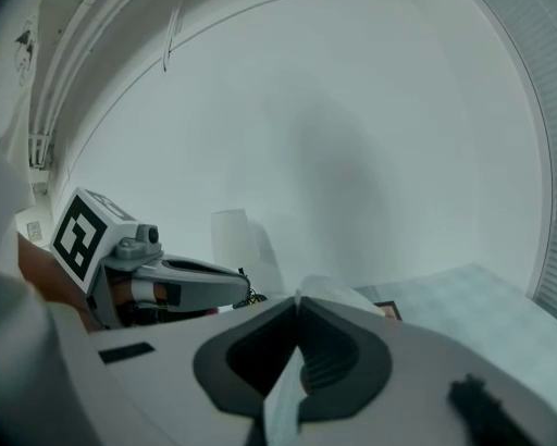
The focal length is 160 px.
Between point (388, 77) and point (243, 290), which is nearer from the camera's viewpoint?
point (243, 290)

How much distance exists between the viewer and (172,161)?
27.18 inches

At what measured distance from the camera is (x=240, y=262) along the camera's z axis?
0.49m

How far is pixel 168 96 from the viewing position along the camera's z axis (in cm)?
64.4

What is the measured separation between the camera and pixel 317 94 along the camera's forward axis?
1.543ft

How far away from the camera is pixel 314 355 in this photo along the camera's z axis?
7.9 centimetres

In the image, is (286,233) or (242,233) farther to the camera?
(286,233)

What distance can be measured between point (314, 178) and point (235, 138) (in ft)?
1.12

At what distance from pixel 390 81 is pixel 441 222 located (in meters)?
0.55

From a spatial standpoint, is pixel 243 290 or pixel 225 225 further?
pixel 225 225

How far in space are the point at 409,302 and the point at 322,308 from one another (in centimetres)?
53.1

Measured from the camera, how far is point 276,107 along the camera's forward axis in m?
0.52

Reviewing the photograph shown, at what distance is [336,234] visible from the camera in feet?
1.80

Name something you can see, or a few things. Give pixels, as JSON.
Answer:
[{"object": "tissue", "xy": [325, 290]}]

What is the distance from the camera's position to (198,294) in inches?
5.03

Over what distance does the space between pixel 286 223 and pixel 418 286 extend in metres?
0.53

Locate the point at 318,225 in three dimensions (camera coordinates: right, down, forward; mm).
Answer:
(138, 10, 559)

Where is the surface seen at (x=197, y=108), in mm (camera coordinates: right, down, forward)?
(-372, -498, 607)
